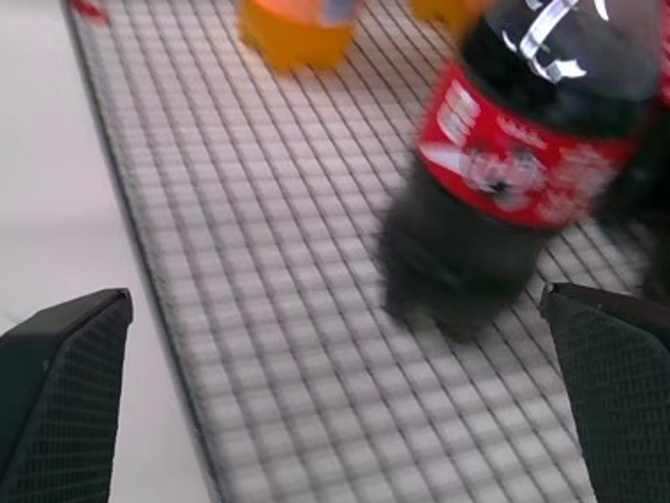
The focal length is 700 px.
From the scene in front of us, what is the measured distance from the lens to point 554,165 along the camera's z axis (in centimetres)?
21.4

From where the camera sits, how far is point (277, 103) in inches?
13.57

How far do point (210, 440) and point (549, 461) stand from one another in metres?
0.115

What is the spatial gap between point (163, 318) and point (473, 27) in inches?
5.37

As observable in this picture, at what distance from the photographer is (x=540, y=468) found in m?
0.237

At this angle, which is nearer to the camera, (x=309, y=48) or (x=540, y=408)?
(x=540, y=408)

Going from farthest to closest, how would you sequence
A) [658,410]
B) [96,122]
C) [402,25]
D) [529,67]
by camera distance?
1. [402,25]
2. [96,122]
3. [529,67]
4. [658,410]

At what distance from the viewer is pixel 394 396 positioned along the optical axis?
24.0cm

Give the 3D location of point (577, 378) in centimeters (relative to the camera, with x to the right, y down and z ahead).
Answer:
(3.3, 1.7, 9.7)

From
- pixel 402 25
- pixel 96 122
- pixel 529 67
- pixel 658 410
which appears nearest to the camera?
pixel 658 410

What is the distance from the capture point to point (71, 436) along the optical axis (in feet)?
0.236

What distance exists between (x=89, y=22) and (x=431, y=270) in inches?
8.87

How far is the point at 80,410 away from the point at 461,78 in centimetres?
16.7

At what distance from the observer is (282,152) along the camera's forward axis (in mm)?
318

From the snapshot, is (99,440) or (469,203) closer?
(99,440)

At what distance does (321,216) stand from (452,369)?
0.277 feet

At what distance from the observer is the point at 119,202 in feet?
0.874

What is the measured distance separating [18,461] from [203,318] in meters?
0.182

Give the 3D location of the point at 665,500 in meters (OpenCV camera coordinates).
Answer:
(0.035, 0.026, 0.076)

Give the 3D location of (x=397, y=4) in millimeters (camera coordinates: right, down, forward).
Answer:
(39, -157, 449)

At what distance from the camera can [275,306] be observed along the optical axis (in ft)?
0.830

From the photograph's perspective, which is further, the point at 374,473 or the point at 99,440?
the point at 374,473

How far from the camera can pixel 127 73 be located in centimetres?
32.8
